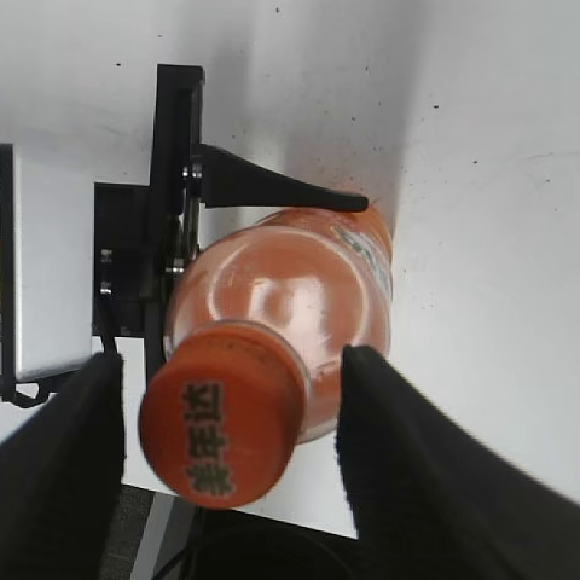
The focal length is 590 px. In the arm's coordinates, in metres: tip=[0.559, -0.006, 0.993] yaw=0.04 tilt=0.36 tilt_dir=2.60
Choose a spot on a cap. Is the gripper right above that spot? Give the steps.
Cap: pixel (230, 416)
Where the gripper would land: (232, 392)
Offset right in the image ~ 0.005 m
Offset up in the image ~ 0.005 m, after correcting for the viewing angle (in raw pixels, the point is below the landing spot)
Image right, in the arm's axes = (cos(yaw), sin(yaw)) = (cos(0.04), sin(0.04)) = (0.999, 0.040)
Image up, in the arm's axes = (-sin(yaw), cos(yaw)) = (-0.040, 0.999)
Move = offset right * image right + offset up * image up = 0.005 * (0.999, 0.040) + 0.005 * (-0.040, 0.999) = (0.005, 0.005) m
Target = tip + move = (0.559, -0.006) + (0.005, 0.005) = (0.564, -0.001) m
Length of the move = sqrt(0.005**2 + 0.005**2) = 0.007 m
Lined up (within 0.02 m)? 0.007 < 0.02, so yes
